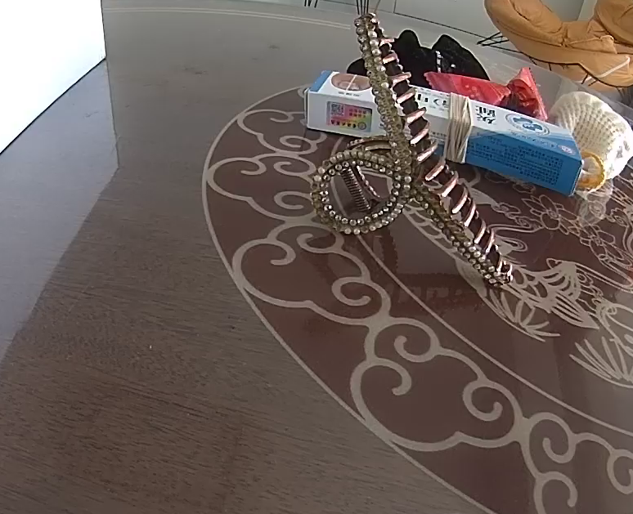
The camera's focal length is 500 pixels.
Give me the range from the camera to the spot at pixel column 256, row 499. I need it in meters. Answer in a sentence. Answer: The z-distance from the camera to the spot at pixel column 256, row 499 is 0.112 meters.
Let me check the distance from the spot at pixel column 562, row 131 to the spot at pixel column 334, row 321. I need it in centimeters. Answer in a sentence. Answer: Going straight from the spot at pixel column 562, row 131 to the spot at pixel column 334, row 321 covers 18.6 centimeters.
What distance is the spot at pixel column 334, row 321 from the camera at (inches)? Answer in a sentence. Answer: In this image, the depth of the spot at pixel column 334, row 321 is roughly 6.3 inches.
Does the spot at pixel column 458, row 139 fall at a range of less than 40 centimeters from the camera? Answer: yes
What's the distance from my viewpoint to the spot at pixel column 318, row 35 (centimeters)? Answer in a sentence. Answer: The distance between the lens and the spot at pixel column 318, row 35 is 42.3 centimeters.
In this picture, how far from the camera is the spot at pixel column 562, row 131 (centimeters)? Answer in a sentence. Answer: Along the camera's viewing axis, the spot at pixel column 562, row 131 is 25.2 centimeters out.
